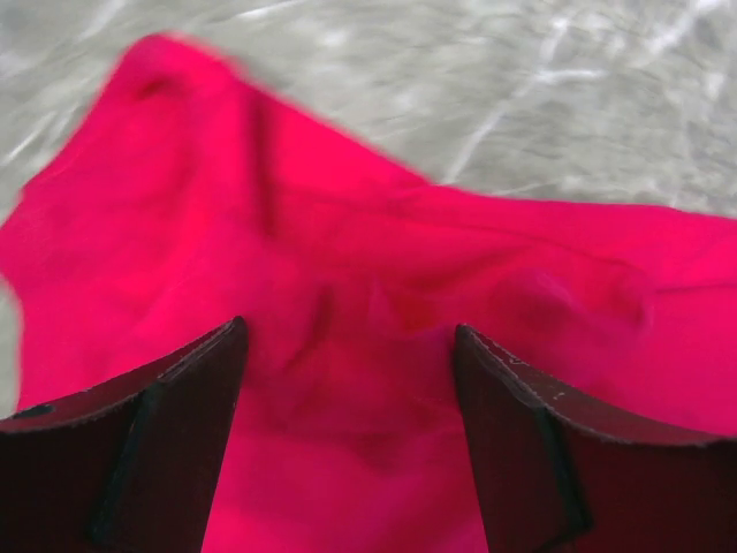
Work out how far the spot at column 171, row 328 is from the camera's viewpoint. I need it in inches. 6.5
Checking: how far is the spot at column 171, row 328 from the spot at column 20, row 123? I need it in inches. 3.8
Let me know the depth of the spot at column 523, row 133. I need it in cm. 18.2
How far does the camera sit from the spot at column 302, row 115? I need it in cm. 17.0
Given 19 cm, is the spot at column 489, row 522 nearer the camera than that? yes
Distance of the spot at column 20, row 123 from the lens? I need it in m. 0.167
